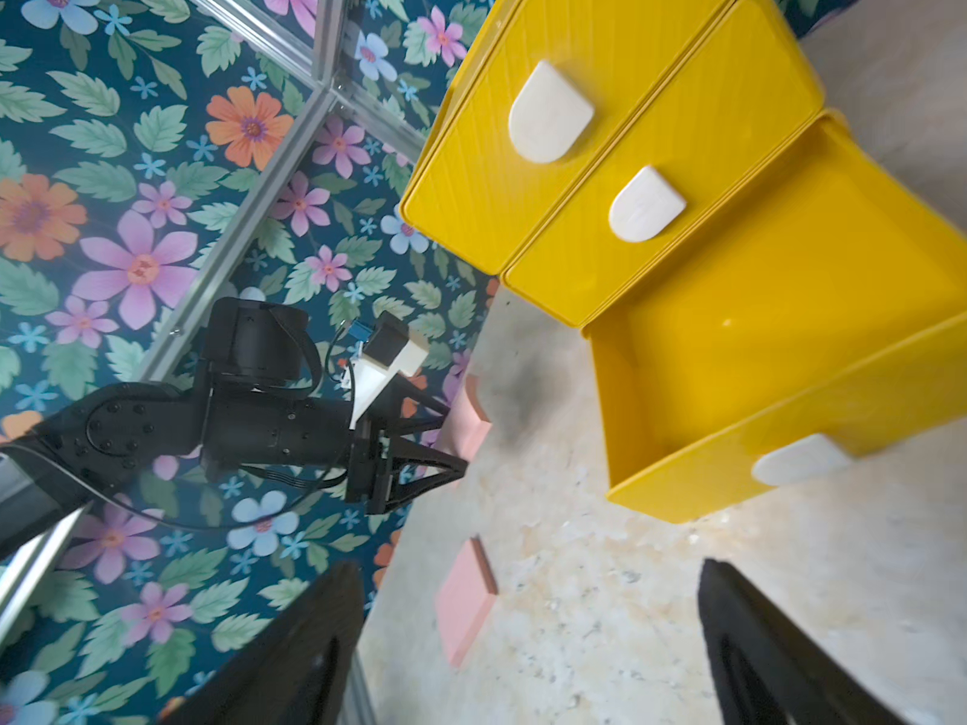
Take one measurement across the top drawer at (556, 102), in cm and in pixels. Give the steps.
Actual span: about 7.2 cm
Endpoints: (489, 46), (606, 143)
Apparent span = sqrt((606 - 489)^2 + (143 - 46)^2) = 152 px
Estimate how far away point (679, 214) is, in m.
0.244
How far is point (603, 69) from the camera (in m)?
0.193
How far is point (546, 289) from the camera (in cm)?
28.1
